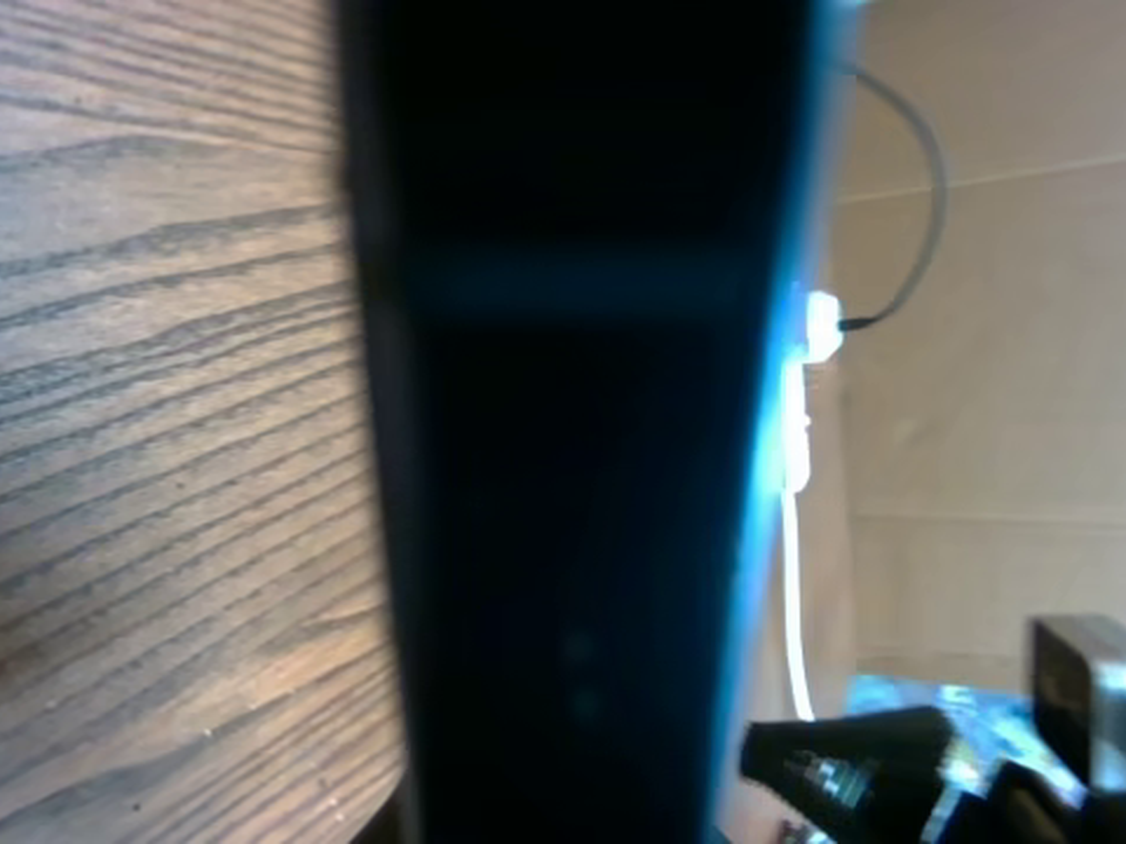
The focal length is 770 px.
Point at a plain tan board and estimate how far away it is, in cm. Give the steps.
Location: (1075, 395)
Edges: (1067, 522), (1072, 172)
Apparent span = sqrt((1072 - 1067)^2 + (522 - 172)^2) = 350 px
Real span: about 36.8 cm
Depth = focal length * real span / apparent span = 770 * 36.8 / 350 = 81.0 cm
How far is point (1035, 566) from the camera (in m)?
0.848
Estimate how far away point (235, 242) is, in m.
0.180
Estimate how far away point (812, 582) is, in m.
0.723
